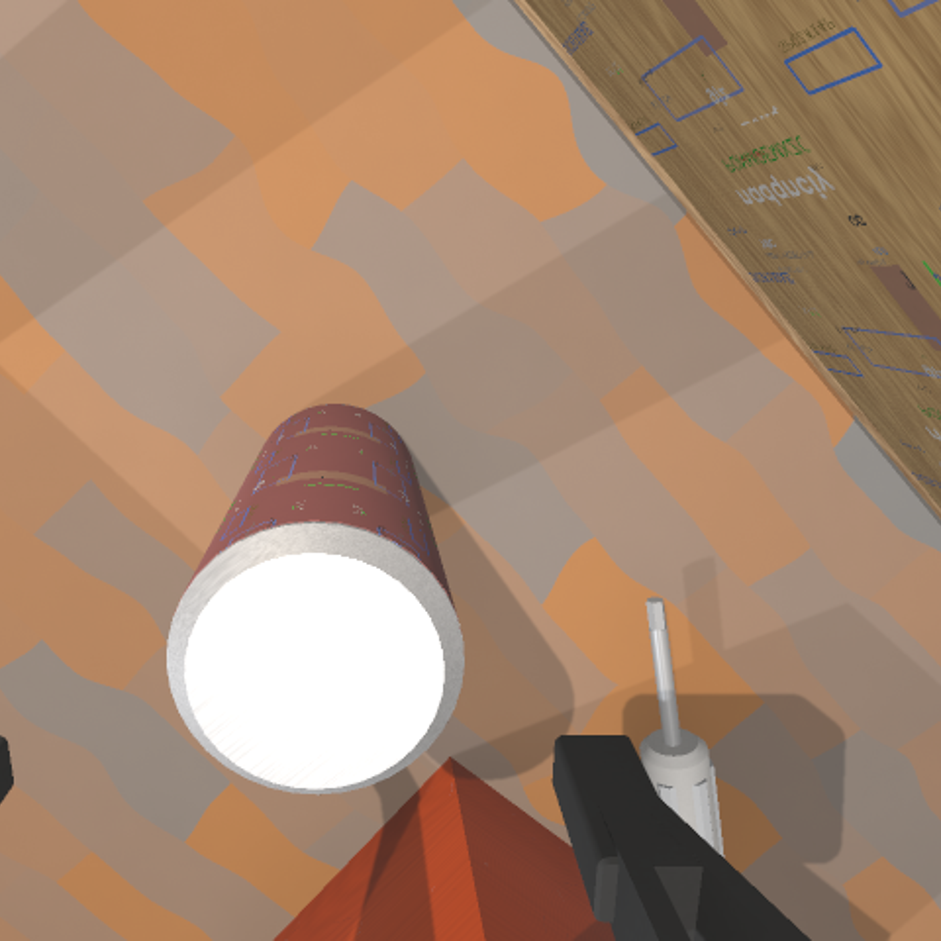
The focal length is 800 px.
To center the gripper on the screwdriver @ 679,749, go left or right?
right
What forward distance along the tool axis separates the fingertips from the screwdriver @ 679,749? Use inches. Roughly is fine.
6 in
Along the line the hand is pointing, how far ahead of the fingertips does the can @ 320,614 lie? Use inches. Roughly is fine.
1 in
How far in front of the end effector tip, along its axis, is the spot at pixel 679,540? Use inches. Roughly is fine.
6 in
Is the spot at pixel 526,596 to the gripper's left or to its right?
right
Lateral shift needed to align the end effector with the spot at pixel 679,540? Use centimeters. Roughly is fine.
right by 12 cm
